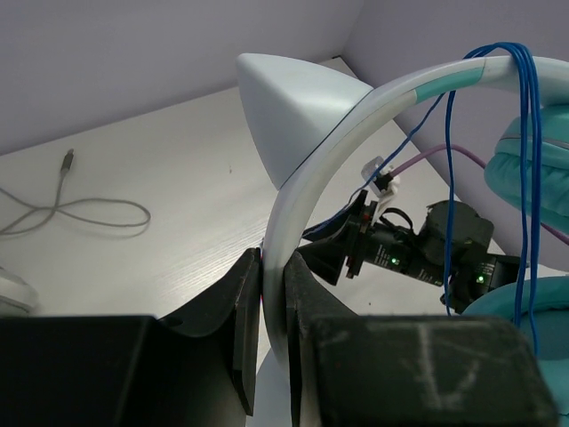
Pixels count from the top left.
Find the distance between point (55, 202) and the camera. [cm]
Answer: 57.4 centimeters.
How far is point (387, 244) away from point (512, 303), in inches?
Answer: 10.4 inches.
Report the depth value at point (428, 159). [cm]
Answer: 85.5 centimeters.
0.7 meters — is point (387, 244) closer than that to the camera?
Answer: Yep.
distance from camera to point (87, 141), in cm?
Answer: 63.7 centimeters.
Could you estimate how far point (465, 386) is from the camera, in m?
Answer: 0.030 meters.
